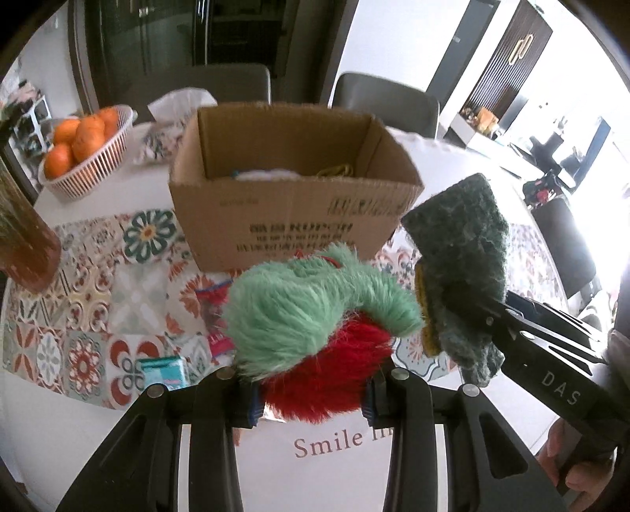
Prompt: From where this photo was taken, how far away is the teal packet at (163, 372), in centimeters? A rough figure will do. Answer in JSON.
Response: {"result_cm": 20}

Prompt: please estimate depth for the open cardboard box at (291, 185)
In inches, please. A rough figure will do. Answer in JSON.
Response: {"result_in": 7}

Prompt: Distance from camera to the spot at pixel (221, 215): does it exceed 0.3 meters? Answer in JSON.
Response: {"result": false}

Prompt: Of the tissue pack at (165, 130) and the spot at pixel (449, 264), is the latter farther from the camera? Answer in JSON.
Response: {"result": false}

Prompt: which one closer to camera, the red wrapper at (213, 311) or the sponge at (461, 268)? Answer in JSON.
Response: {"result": "sponge"}

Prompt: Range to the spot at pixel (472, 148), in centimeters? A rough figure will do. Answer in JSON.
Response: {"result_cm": 196}

